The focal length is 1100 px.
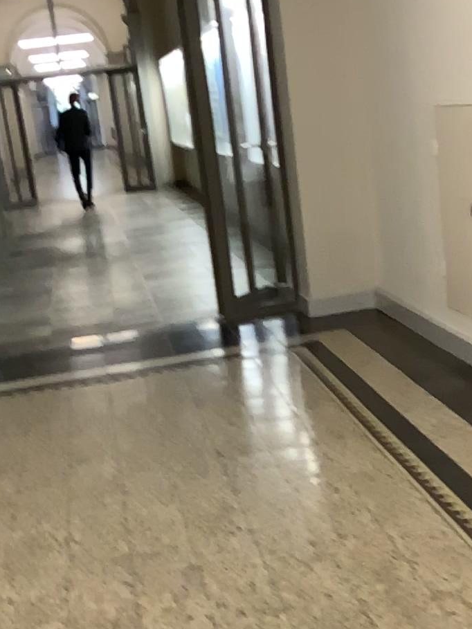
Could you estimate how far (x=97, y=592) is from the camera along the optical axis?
10.7 ft

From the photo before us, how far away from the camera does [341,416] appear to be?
475cm

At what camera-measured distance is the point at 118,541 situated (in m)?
3.65

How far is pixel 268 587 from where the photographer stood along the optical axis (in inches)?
124

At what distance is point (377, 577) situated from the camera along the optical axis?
312cm
